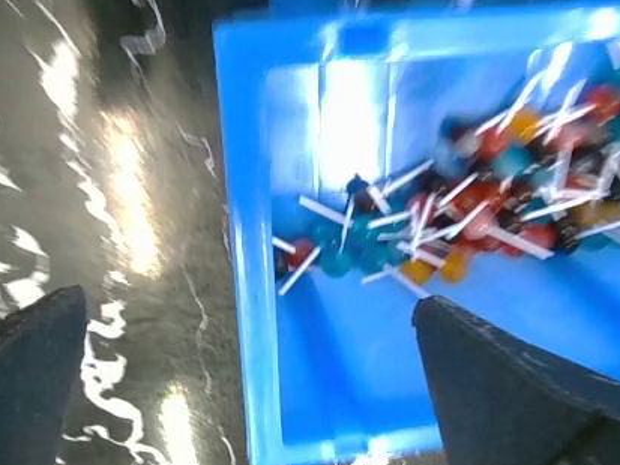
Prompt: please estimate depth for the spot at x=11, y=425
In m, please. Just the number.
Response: 0.100

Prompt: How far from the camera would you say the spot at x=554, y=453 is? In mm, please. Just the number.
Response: 86

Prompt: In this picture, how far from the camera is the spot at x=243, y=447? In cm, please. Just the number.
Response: 35.7

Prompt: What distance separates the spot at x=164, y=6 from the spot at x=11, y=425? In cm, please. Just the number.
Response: 18.8

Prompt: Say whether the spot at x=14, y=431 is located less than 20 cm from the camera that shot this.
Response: yes

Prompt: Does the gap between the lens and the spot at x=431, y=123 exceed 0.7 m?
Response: no

